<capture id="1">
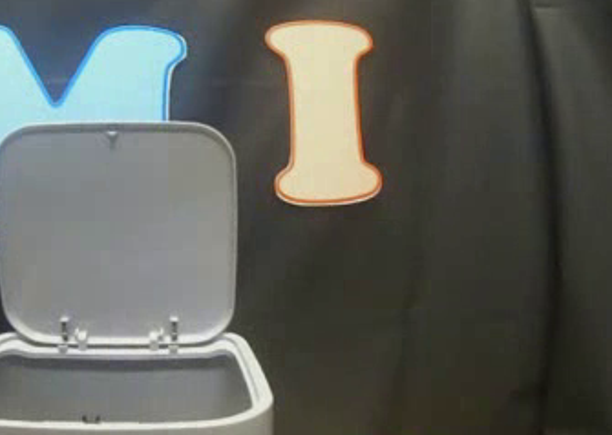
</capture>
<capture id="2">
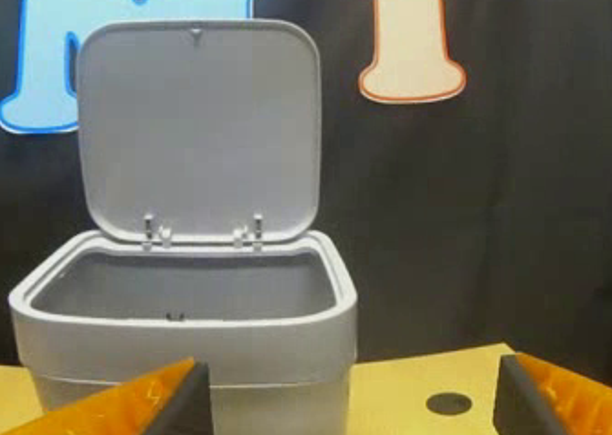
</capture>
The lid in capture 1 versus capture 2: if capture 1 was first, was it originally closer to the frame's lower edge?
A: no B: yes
B: yes
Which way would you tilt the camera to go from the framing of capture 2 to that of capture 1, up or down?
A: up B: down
A: up
